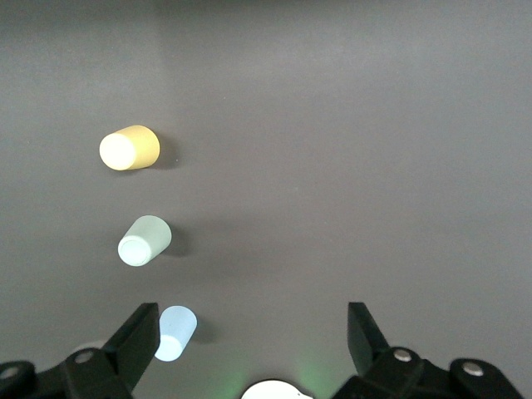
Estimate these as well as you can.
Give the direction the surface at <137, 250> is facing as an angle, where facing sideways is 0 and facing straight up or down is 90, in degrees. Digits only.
84

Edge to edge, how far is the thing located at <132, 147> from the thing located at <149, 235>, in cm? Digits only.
9.8

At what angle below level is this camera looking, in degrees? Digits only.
75

